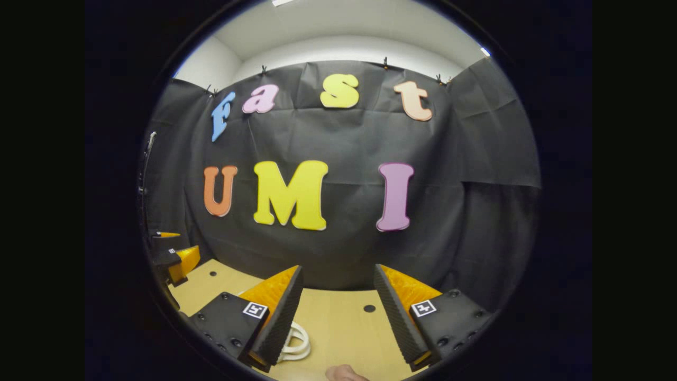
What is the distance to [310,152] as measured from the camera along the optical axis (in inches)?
27.15

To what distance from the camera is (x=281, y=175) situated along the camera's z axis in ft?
2.339

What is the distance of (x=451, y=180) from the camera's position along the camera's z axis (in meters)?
0.700

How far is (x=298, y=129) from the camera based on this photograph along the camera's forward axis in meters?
0.692

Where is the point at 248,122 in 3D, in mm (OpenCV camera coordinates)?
(-441, -489, 715)

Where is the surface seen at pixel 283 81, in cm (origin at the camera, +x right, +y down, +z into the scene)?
(-28.4, -77.5, 68.6)

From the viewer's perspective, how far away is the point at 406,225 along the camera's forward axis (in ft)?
2.250

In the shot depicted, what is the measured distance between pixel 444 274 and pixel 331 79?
129.8cm

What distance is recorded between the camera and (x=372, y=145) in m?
0.677

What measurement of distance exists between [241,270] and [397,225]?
84.7 cm

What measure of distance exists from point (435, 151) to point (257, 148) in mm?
827

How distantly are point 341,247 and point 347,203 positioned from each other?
21.0 cm

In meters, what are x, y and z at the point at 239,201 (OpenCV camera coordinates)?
(-0.466, -0.027, 0.756)

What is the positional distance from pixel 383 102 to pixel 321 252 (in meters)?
0.829

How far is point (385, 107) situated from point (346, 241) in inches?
27.98

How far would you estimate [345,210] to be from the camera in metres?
0.693

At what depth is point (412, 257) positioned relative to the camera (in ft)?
2.336

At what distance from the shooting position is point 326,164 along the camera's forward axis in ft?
2.251
